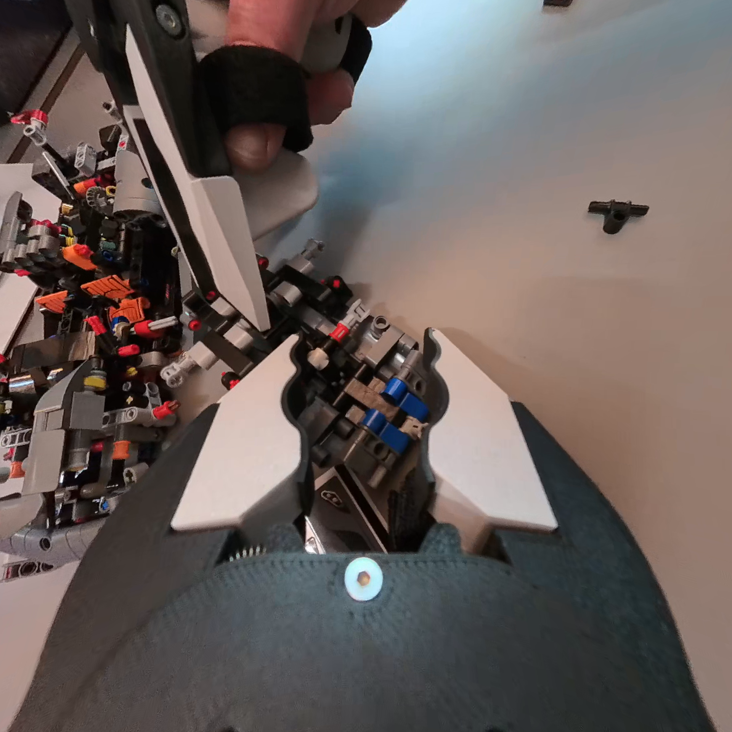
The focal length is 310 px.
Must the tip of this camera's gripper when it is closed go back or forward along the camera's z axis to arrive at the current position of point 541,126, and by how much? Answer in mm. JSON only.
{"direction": "forward", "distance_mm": 24}

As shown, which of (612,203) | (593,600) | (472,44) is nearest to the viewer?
(593,600)

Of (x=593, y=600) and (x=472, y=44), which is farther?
(x=472, y=44)

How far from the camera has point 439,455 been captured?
75 mm

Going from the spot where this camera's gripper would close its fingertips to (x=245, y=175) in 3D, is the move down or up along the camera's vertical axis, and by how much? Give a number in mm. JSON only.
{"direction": "up", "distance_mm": 61}

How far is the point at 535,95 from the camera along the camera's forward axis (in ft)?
0.599

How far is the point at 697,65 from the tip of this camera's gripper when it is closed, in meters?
0.229

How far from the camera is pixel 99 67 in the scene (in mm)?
122

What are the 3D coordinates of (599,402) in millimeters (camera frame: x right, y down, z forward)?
(100, 15, 131)

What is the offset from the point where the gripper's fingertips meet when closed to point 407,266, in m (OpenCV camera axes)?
(0.023, -0.040, 0.019)

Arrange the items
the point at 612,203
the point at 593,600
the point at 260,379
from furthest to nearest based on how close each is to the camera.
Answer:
the point at 612,203, the point at 260,379, the point at 593,600

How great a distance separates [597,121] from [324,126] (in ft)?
0.548

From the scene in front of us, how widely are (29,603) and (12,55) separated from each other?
50.3 cm

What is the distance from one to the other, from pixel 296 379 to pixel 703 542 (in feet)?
0.516

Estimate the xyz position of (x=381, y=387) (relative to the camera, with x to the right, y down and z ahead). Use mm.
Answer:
(7, 10, 140)

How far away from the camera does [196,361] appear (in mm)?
139

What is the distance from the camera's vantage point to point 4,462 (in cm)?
15.4

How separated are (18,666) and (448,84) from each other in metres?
0.410

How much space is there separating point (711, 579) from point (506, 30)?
0.311 metres

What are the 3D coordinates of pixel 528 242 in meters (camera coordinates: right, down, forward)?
(0.084, -0.064, 0.158)

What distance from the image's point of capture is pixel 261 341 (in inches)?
5.76

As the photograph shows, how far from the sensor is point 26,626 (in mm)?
161

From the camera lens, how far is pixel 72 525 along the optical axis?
0.143 meters

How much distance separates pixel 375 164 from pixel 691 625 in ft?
0.849

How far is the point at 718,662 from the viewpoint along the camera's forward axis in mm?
102

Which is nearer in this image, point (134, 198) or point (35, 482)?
point (35, 482)

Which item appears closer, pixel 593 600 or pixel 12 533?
pixel 593 600
